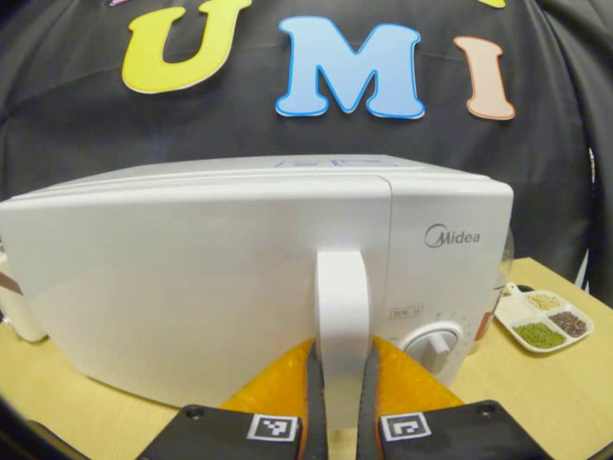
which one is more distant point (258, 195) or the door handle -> point (258, 195)
